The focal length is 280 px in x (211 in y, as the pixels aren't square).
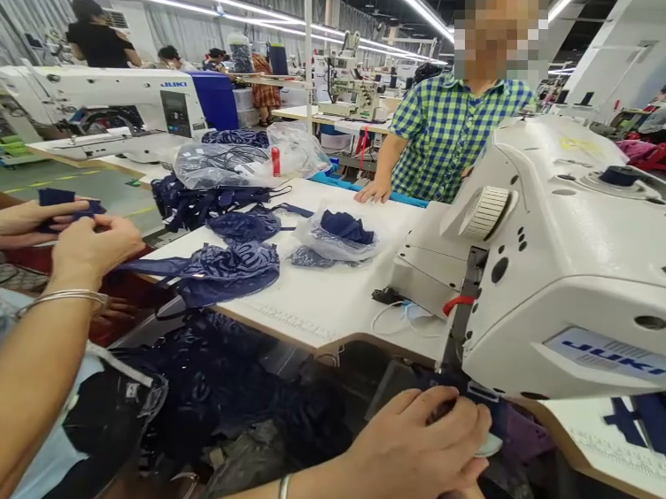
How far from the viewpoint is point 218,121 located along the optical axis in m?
1.081

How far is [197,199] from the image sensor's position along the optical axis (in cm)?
75.8

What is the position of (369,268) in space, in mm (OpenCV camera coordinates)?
(77, 50, 583)

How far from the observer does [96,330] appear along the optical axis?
76.6cm

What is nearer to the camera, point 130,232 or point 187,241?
point 130,232

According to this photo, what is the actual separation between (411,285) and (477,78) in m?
0.830

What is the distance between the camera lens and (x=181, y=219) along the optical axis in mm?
802

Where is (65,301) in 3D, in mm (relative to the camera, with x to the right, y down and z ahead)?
(-255, 64, 295)

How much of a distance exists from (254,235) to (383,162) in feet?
1.742

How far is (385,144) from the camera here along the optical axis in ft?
2.920

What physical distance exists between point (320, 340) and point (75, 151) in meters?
1.016

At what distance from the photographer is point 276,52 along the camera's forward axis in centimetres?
77.9

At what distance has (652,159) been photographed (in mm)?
4322

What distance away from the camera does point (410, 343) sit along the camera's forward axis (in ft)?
1.527

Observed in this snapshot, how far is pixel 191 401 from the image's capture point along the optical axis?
0.637 m

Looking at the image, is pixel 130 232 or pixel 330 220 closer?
pixel 130 232

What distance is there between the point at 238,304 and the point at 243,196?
15.70 inches

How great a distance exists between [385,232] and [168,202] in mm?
629

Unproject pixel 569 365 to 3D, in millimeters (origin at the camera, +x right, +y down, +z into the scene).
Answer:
(128, 82, 154)

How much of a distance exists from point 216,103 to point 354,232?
959 millimetres
